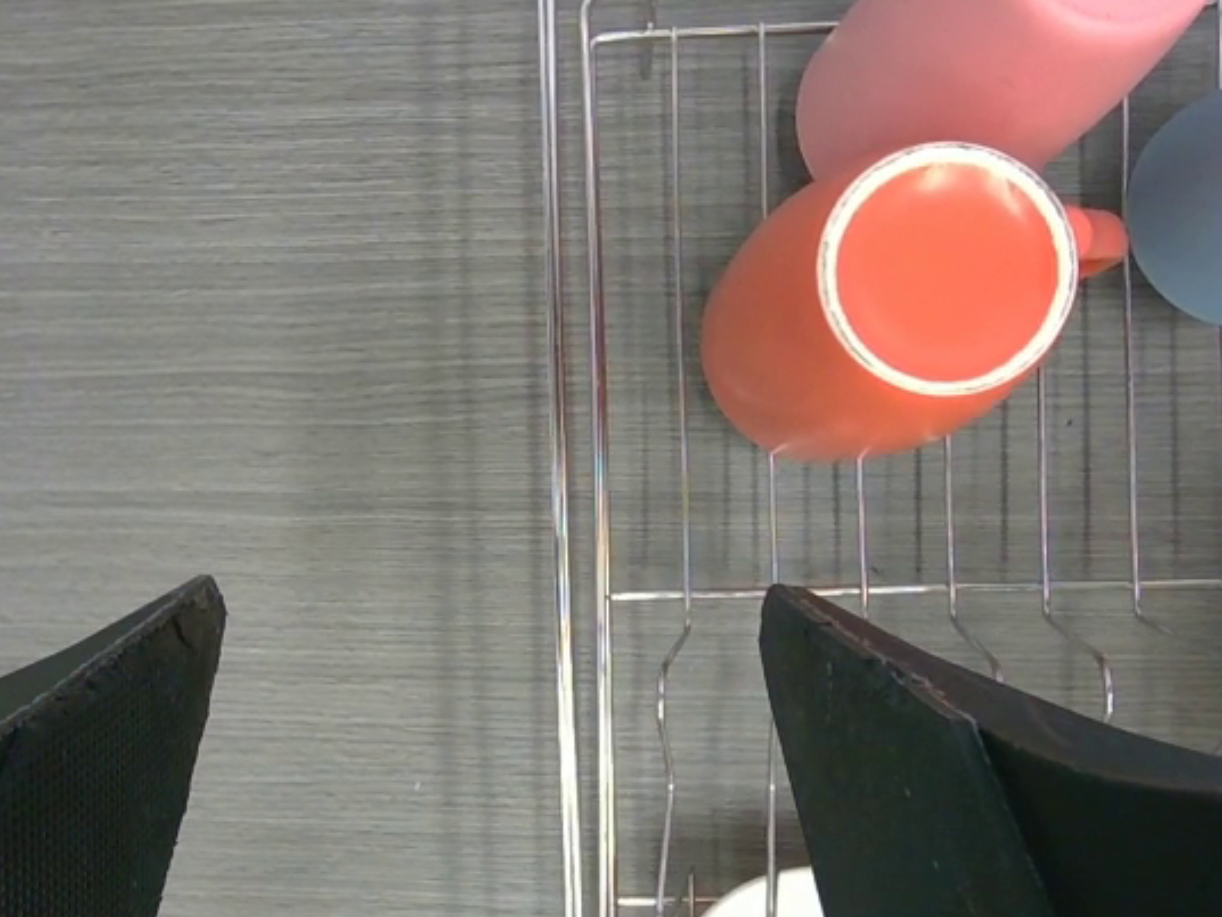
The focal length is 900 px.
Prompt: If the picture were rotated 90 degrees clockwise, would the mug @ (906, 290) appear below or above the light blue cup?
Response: Above

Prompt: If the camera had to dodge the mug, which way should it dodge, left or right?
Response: Left

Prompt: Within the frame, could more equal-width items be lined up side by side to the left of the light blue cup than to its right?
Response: Yes

